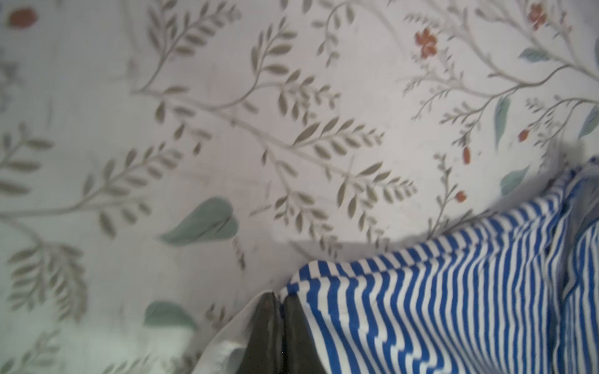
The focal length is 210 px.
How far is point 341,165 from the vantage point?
105mm

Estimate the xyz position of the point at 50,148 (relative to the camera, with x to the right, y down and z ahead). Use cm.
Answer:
(-8.3, -1.2, 7.5)

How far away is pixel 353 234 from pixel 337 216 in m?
0.014

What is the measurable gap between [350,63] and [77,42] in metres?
0.110

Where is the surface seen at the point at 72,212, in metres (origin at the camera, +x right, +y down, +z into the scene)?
(-0.078, 0.010, 0.078)

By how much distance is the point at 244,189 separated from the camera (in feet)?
0.307

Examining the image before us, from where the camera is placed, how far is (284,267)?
0.332 feet

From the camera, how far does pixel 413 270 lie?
4.42 inches

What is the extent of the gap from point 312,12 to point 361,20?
26 mm

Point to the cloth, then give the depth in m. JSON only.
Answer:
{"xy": [453, 290], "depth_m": 0.123}

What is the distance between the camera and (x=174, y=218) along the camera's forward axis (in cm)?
8.7

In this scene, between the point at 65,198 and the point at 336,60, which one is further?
the point at 336,60

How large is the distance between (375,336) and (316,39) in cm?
14.2

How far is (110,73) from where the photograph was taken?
7.8 centimetres

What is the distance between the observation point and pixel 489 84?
0.126 meters

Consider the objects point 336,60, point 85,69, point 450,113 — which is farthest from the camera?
point 450,113

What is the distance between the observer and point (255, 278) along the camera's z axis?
0.098 metres

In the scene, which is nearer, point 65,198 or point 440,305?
point 65,198
